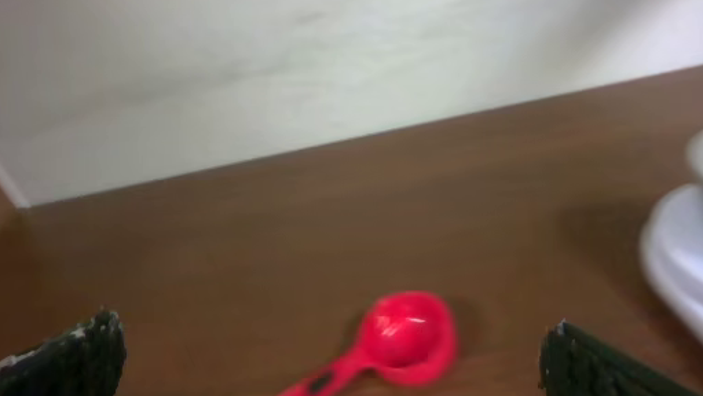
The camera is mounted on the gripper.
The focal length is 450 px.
Distance of point (655, 117) from the lens?
In camera coordinates, point (655, 117) has a depth of 488 millimetres.

Tell me: point (205, 360) or point (533, 154), which is nearer the camera?
When point (205, 360) and point (533, 154) are compared by distance to the camera, the closer is point (205, 360).

I'd like the distance from the camera to point (102, 366).
From the lens, point (102, 366) is about 86 millimetres away.

